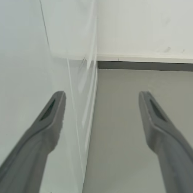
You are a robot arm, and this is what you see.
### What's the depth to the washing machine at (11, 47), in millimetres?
164

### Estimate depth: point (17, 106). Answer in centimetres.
21.7

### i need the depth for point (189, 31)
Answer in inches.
28.3

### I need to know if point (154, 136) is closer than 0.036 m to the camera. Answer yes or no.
No

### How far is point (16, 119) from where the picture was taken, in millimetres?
234

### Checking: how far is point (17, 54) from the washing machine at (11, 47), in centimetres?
0.9

